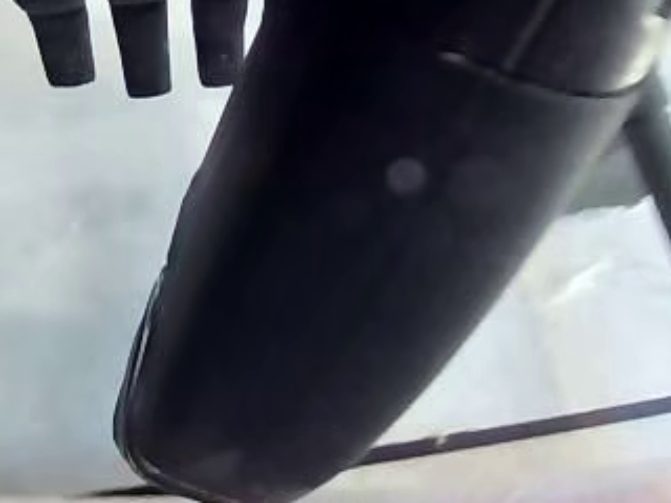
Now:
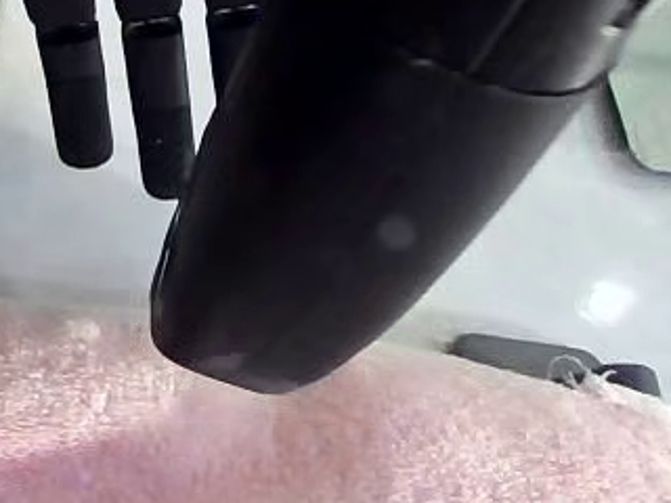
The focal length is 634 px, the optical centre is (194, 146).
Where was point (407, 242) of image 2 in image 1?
on the gripper
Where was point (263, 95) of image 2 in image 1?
on the gripper
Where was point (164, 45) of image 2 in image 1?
moved
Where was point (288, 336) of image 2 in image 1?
on the gripper
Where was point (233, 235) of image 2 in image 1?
on the gripper
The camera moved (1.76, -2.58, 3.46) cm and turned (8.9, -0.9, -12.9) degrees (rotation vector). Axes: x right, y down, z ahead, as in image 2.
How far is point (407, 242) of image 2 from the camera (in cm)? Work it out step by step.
In image 1: it moves with the camera, so can't triangulate
Depth by eye ~ 6.2 cm
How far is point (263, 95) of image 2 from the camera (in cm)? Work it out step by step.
In image 1: it moves with the camera, so can't triangulate
Depth by eye ~ 6.2 cm
